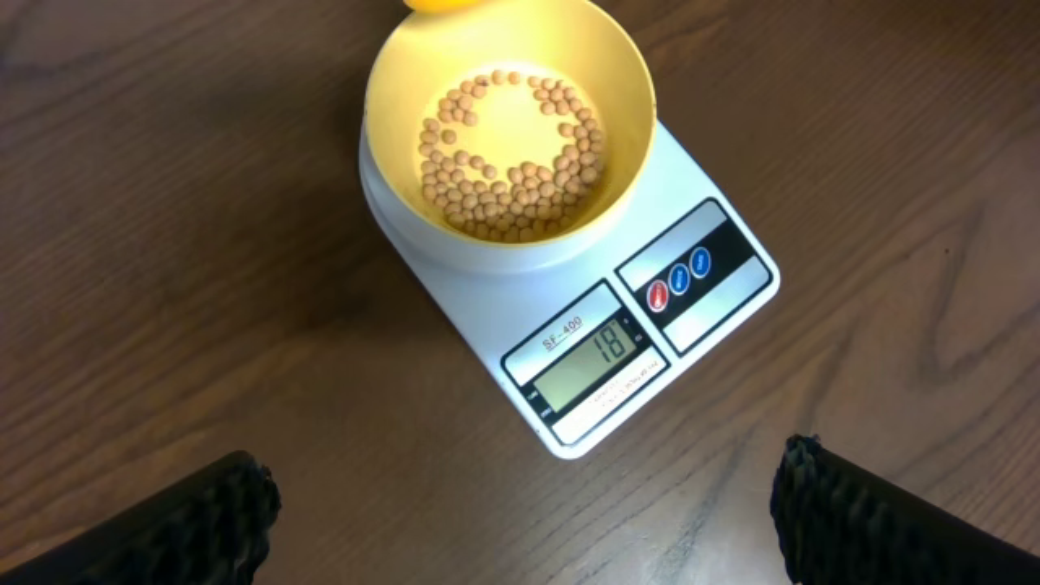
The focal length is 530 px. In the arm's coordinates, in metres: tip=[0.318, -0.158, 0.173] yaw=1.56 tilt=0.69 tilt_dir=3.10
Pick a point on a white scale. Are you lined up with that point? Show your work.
White scale: at (587, 330)
Spot straight below the gripper: (511, 440)
Error right in the picture ≈ 0.036 m
Error up in the picture ≈ 0.054 m
Picture right, in the arm's axes = (cos(yaw), sin(yaw)) = (cos(1.56), sin(1.56)) = (0.011, 1.000)
Picture up, in the arm's axes = (-sin(yaw), cos(yaw)) = (-1.000, 0.011)
Move = error right × picture right + error up × picture up = 0.036 × (0.011, 1.000) + 0.054 × (-1.000, 0.011) = (-0.054, 0.037) m
Goal = tip + move = (0.318, -0.158) + (-0.054, 0.037) = (0.264, -0.121) m
Length of the move = √((-0.054)² + 0.037²) = 0.065 m
Lined up (within 0.02 m)? 0.065 ≥ 0.02, so no
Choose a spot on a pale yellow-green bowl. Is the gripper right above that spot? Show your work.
Pale yellow-green bowl: at (558, 39)
Spot straight below the gripper: (511, 440)
Error right in the picture ≈ 0.017 m
Error up in the picture ≈ 0.184 m
Picture right, in the arm's axes = (cos(yaw), sin(yaw)) = (cos(1.56), sin(1.56)) = (0.011, 1.000)
Picture up, in the arm's axes = (-sin(yaw), cos(yaw)) = (-1.000, 0.011)
Move = error right × picture right + error up × picture up = 0.017 × (0.011, 1.000) + 0.184 × (-1.000, 0.011) = (-0.184, 0.019) m
Goal = tip + move = (0.318, -0.158) + (-0.184, 0.019) = (0.134, -0.139) m
Length of the move = √((-0.184)² + 0.019²) = 0.185 m
Lined up (within 0.02 m)? 0.185 ≥ 0.02, so no
